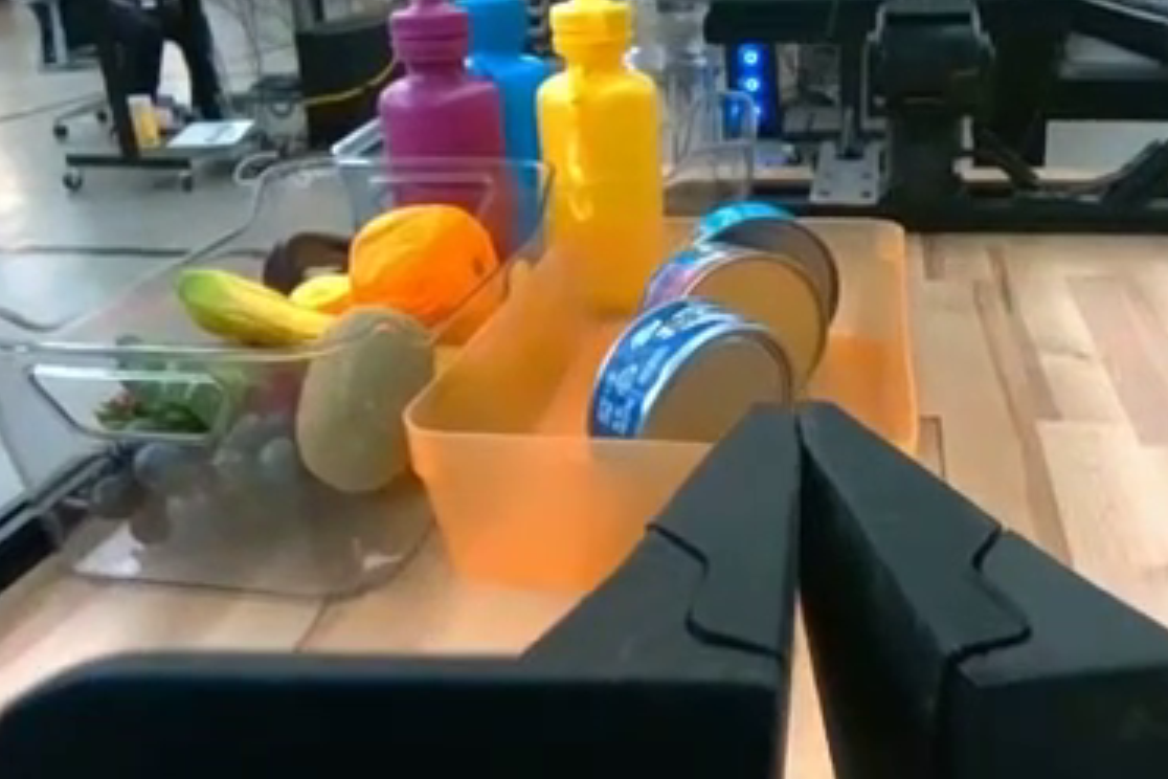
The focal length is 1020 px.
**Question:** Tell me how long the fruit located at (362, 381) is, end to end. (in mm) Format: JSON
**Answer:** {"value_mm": 69}

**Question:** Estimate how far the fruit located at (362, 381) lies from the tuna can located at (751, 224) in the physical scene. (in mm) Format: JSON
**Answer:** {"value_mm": 208}

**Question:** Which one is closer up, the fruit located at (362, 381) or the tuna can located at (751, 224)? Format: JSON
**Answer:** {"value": "fruit"}

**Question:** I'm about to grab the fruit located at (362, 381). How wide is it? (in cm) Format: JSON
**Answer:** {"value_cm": 3.6}

